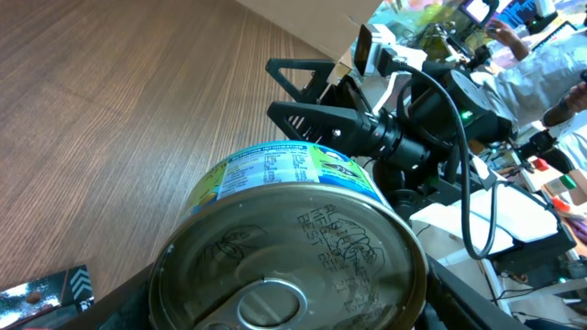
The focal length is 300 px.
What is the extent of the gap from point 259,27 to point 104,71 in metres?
0.413

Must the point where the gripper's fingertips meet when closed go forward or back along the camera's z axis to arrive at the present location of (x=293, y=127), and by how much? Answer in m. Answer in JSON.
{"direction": "forward", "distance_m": 0.179}

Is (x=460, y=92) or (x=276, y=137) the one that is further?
(x=276, y=137)

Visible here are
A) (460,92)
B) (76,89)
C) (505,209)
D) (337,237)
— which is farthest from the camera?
(505,209)

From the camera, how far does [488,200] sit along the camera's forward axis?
16.10 inches

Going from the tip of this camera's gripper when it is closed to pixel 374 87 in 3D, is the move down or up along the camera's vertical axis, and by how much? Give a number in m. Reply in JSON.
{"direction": "up", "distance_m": 0.112}

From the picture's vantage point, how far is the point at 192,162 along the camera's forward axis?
0.417 m

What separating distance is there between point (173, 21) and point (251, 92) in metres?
0.199

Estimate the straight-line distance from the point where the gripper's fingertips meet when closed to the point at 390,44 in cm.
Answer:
25.0

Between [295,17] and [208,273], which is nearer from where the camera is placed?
[208,273]

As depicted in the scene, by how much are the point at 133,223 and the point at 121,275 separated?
5.8 centimetres

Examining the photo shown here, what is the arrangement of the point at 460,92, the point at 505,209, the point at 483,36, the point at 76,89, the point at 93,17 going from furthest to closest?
the point at 483,36 → the point at 93,17 → the point at 505,209 → the point at 76,89 → the point at 460,92

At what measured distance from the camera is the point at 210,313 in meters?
0.078

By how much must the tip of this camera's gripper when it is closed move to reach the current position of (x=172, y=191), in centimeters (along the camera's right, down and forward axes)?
(-15.4, -0.1, 28.4)

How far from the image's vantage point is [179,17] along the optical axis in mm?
577

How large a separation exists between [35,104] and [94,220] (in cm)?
16.3

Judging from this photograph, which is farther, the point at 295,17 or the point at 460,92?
the point at 295,17

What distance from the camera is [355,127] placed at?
0.856ft

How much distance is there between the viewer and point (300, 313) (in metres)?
0.080

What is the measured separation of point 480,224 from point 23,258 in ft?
1.807

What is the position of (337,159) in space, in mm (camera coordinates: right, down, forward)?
(12, -2, 86)

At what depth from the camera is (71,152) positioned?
0.338m

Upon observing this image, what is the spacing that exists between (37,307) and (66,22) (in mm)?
394

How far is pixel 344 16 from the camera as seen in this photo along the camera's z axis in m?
0.762

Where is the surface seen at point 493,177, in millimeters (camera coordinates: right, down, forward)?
(268, 16, 395)

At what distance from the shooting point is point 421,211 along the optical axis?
1.342 feet

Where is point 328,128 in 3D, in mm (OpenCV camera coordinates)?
(32, -34, 274)
